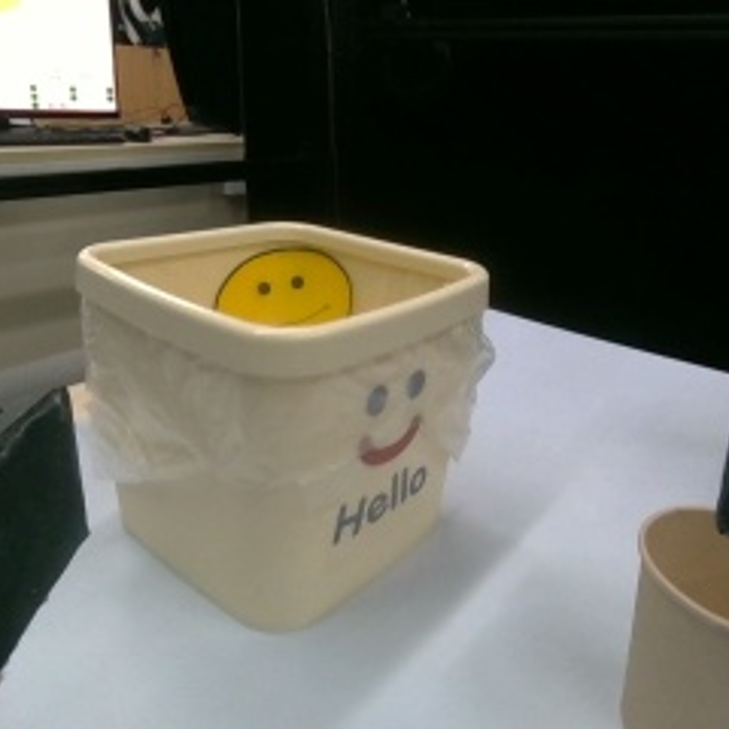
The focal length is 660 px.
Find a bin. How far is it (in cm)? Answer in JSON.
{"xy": [284, 423], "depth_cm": 24.3}
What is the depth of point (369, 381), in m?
0.27
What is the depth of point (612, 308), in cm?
124.7
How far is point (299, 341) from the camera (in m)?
0.23
